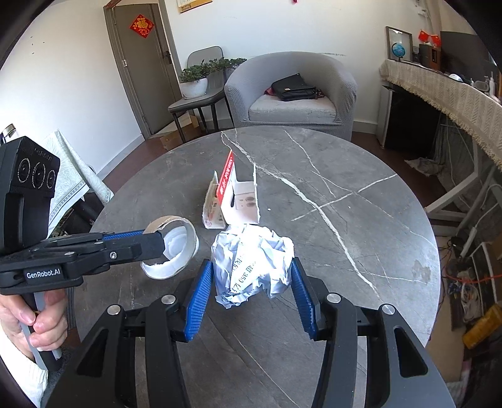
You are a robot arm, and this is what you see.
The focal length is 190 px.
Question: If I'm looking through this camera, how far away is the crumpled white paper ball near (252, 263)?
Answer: ~10.5cm

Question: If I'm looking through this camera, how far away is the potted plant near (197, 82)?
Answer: ~112.4cm

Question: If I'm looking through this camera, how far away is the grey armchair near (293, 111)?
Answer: ~89.1cm

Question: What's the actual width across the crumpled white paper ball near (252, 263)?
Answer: ~4.6cm

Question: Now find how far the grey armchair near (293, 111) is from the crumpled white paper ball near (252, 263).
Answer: ~98.6cm

